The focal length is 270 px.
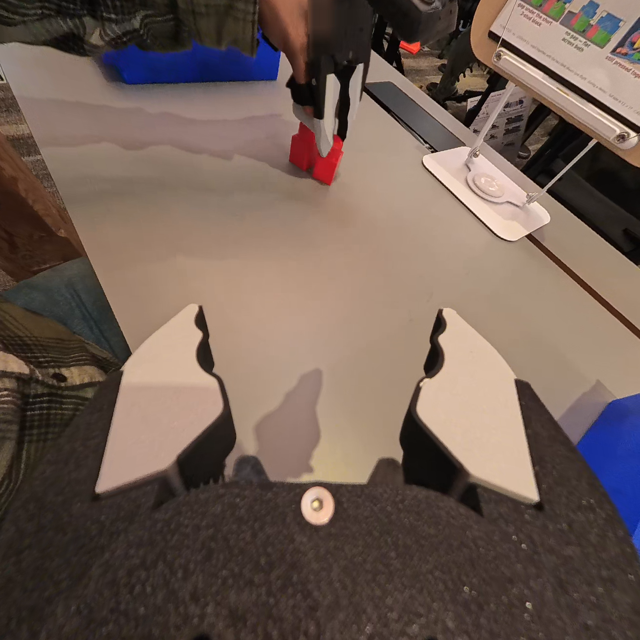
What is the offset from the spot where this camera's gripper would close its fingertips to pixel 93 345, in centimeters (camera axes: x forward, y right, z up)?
(20.5, -29.4, -4.3)

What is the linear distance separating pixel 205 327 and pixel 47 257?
3.363ft

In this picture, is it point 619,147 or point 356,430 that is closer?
point 356,430

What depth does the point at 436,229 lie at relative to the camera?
16.35 inches

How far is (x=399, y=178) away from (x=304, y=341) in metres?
0.351

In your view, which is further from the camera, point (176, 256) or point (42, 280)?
point (42, 280)

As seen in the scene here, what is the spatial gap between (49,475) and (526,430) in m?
0.109

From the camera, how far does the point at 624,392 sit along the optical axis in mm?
341

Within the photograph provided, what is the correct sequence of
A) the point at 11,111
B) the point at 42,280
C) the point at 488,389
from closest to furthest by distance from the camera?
the point at 488,389 < the point at 42,280 < the point at 11,111

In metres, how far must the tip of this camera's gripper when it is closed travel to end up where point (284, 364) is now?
0.137

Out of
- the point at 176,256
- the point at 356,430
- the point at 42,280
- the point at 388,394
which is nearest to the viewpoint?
the point at 356,430

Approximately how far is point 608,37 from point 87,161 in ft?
2.067

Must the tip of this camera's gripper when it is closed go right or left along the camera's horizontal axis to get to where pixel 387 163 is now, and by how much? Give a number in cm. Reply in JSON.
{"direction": "right", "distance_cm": 11.9}

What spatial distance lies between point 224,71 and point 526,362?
0.653 m

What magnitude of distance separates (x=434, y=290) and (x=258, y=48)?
509 millimetres

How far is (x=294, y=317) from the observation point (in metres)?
0.292

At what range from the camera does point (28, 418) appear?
8.38 inches

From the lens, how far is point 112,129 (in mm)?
365

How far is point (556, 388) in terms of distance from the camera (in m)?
0.322

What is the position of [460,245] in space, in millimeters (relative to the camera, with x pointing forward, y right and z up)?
(410, 215, 114)

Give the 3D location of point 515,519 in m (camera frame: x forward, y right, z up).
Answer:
(0.051, 0.037, -0.038)

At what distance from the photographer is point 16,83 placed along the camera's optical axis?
0.365 meters

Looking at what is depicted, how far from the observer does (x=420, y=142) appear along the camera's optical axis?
0.537m

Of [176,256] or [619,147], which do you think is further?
[619,147]

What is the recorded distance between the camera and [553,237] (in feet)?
1.557

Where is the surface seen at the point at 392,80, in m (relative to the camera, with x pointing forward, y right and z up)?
(0.642, 0.174, 0.572)

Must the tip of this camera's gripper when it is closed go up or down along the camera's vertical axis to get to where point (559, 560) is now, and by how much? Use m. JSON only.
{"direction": "down", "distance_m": 0.051}
